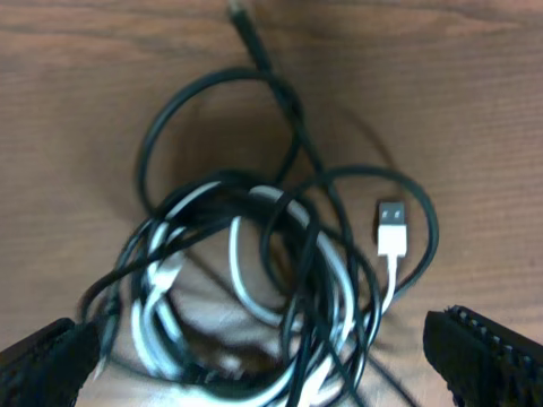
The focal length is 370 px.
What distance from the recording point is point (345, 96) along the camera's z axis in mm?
196

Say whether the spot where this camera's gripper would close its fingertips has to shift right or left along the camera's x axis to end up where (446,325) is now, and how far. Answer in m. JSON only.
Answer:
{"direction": "right", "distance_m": 0.046}

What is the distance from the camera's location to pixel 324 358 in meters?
0.174

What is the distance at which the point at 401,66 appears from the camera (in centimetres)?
19.9

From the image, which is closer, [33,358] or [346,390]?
[33,358]

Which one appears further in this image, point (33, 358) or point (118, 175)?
point (118, 175)

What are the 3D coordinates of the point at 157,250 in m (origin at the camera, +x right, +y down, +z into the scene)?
(-0.054, 0.022, 0.173)

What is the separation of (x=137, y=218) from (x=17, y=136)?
7.5cm

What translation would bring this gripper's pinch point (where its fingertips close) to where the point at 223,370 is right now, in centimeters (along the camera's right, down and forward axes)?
(-2.0, 5.1, 9.1)

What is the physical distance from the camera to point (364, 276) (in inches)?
7.58

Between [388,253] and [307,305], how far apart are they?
0.053 meters

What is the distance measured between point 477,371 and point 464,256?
132mm

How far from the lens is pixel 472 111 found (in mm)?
201

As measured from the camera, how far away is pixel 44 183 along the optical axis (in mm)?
183

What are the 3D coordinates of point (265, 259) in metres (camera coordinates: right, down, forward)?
(-0.003, 0.028, 0.185)

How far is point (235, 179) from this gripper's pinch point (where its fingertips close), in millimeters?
97

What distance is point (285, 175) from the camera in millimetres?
192

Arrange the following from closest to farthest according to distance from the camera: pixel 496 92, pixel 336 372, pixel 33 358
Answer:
pixel 33 358
pixel 336 372
pixel 496 92

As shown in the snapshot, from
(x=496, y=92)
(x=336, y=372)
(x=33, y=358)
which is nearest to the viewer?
(x=33, y=358)

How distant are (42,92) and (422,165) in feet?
0.664

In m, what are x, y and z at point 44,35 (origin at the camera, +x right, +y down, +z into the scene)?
(-0.118, -0.088, 0.186)

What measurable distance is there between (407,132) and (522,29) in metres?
0.087

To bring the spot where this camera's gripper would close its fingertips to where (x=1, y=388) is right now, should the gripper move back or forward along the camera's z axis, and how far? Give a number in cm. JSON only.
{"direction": "back", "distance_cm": 3.6}

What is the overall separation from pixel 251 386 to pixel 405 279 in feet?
0.502

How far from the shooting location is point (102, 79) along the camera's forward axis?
7.36 inches

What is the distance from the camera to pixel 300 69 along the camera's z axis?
195mm

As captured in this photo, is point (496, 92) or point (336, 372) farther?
point (496, 92)
